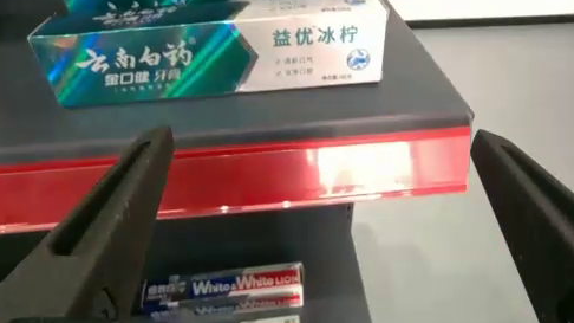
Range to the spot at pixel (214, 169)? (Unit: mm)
227
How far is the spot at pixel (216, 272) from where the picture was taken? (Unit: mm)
541
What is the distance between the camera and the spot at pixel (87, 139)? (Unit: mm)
230
